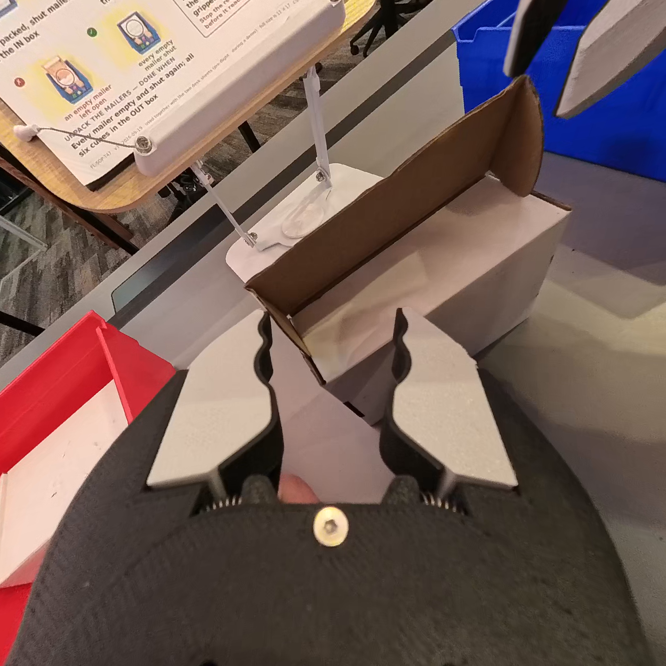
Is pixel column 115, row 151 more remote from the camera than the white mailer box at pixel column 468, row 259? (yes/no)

Yes

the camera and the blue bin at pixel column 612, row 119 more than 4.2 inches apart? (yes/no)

Yes

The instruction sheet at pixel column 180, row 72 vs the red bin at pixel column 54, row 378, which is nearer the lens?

The instruction sheet is in front.

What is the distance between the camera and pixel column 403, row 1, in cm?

Roughly 253.1 centimeters from the viewpoint.

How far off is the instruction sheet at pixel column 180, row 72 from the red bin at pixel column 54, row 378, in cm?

Looks like 30.3 centimeters.

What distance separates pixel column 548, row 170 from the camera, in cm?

28.2 centimeters.

